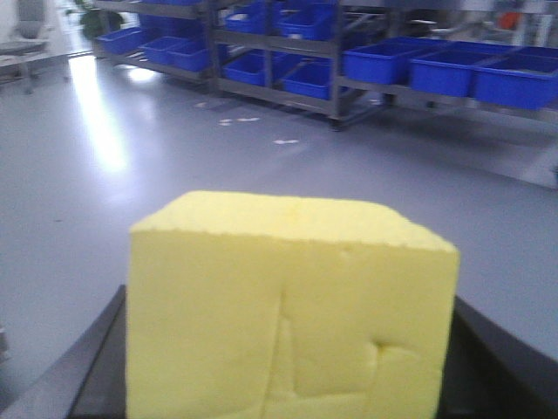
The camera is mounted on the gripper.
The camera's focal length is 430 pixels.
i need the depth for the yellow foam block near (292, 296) 0.078 meters
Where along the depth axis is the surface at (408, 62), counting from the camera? 2.155 meters
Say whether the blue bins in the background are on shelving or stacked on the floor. The blue bins are sitting on shelving.
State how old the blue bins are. I can't tell the age of the blue bins from a photo.
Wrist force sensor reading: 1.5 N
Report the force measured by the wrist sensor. 1.5 N
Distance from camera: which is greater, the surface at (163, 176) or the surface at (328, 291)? the surface at (163, 176)
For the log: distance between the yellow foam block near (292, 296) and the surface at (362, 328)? 0.014 meters
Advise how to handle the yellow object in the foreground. Grip it gently by its sides.
